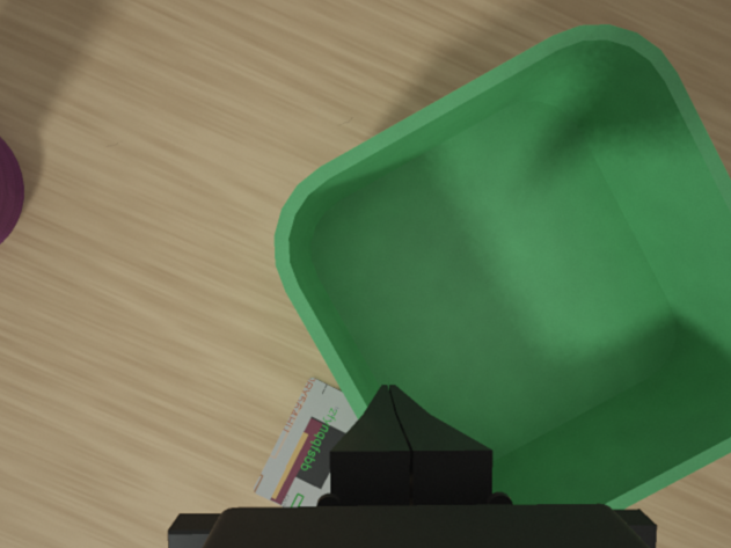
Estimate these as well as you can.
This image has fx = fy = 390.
Depth check: is pixel (583,77) in front of the card at (306,447) from the camera's point of view? Answer yes or no.
Yes.
How far into the scene is the bin at (552,275), counting from the camera?
Approx. 24.6 cm.
What's nearer the camera in this picture, pixel (652,67) or pixel (206,210)?
Pixel (652,67).
How far is it from the card at (306,447) over to the bin at (552,275)?
Approx. 19.3 cm.
Camera-wise, pixel (31,166) or pixel (621,453), which is closer?
Pixel (621,453).
Give me the depth of pixel (672,406).
Approx. 21.7 cm.
From where this photo was taken, how far away is pixel (218,163)?
Approx. 24.8 cm.
What's the straight distance from pixel (583,77) over to pixel (652,67)?
Approx. 3.5 cm.
